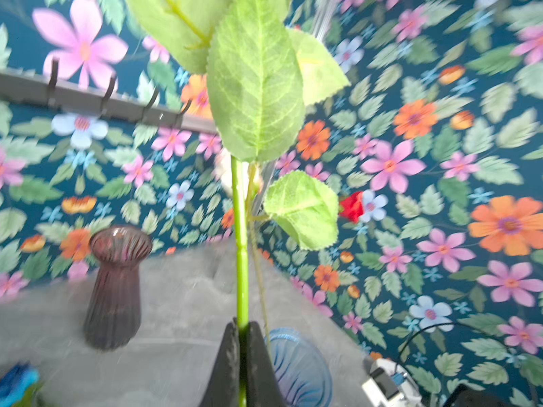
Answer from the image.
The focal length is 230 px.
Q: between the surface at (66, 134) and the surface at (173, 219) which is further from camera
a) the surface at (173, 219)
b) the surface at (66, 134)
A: a)
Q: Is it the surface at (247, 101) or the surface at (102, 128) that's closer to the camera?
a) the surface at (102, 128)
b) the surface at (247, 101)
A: b)
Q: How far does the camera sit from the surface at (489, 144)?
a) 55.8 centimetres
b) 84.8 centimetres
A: a)
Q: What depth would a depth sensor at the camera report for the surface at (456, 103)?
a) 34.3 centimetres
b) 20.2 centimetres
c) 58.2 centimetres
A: c)
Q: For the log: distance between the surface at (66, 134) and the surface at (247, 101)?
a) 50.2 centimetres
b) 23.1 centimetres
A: a)
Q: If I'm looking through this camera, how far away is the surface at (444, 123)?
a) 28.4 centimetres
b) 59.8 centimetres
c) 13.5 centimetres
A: b)
